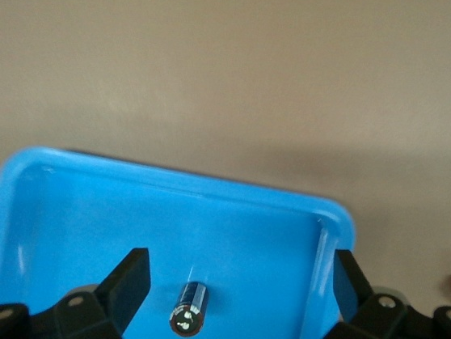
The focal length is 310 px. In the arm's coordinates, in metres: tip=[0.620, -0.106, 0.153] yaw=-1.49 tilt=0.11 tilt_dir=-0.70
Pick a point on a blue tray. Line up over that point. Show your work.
Blue tray: at (242, 218)
Going straight down, the gripper lands at: (240, 207)
Offset right in the picture: about 0.001 m
Offset up in the picture: about -0.011 m
Picture right, in the arm's axes = (cos(yaw), sin(yaw)) = (cos(-1.49), sin(-1.49)) = (0.081, -0.997)
Picture up, in the arm's axes = (-sin(yaw), cos(yaw)) = (0.997, 0.081)
Move = offset right * picture right + offset up * picture up = 0.001 * (0.081, -0.997) + (-0.011) * (0.997, 0.081) = (-0.011, -0.002) m
Target = tip + move = (0.620, -0.106) + (-0.011, -0.002) = (0.609, -0.108) m
Distance to move = sqrt((-0.011)^2 + (-0.002)^2) = 0.011 m
Lined up already (within 0.02 m)? 0.011 < 0.02, so yes
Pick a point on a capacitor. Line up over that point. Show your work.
Capacitor: at (188, 307)
Going straight down, the gripper lands at: (240, 207)
Offset right in the picture: about -0.048 m
Offset up in the picture: about -0.079 m
Picture right, in the arm's axes = (cos(yaw), sin(yaw)) = (cos(-1.49), sin(-1.49)) = (0.081, -0.997)
Picture up, in the arm's axes = (-sin(yaw), cos(yaw)) = (0.997, 0.081)
Move = offset right * picture right + offset up * picture up = -0.048 * (0.081, -0.997) + (-0.079) * (0.997, 0.081) = (-0.083, 0.041) m
Target = tip + move = (0.620, -0.106) + (-0.083, 0.041) = (0.537, -0.065) m
Distance to move = sqrt((-0.083)^2 + 0.041^2) = 0.093 m
Lined up already (within 0.02 m)? 0.093 >= 0.02, so no
